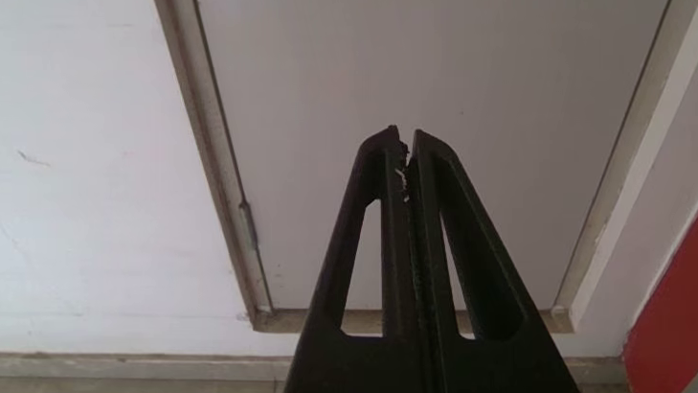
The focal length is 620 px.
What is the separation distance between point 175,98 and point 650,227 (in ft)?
2.19

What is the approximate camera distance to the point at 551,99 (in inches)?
30.28

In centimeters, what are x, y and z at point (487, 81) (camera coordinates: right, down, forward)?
(16.7, -13.8, 75.3)

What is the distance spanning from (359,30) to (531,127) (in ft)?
0.86

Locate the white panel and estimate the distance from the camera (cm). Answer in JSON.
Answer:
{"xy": [426, 16], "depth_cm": 69.3}

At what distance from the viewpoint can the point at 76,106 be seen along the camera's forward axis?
77.1 centimetres

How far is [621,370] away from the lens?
1118 millimetres

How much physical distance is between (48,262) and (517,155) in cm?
75.2

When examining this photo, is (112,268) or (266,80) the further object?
(112,268)

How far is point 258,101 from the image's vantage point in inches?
31.23

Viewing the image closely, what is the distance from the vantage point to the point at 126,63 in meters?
0.72

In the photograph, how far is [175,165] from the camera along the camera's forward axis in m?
0.84

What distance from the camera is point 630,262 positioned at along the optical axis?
3.085ft

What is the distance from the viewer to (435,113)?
795mm

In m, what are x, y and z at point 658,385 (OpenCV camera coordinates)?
(0.473, 0.290, 0.963)

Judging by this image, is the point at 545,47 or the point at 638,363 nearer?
the point at 545,47

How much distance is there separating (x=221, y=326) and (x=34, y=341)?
1.275 ft

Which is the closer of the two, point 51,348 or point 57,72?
point 57,72
